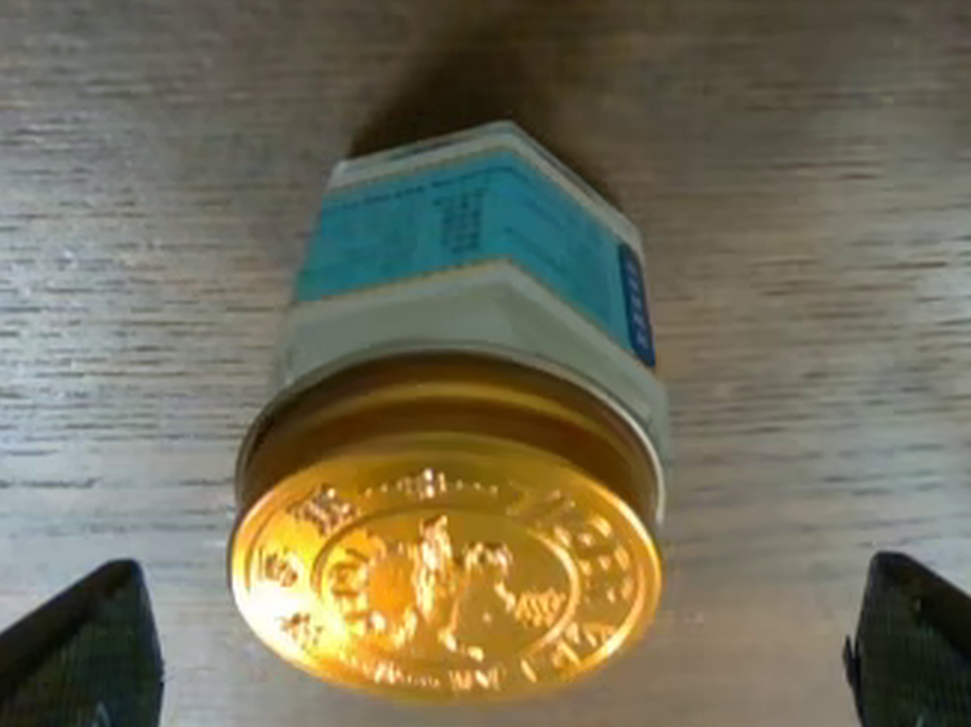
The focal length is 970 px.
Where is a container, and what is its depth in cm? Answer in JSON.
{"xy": [448, 472], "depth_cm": 7.9}
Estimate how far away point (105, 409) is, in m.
0.147
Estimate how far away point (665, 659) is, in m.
0.182
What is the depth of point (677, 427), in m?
0.148
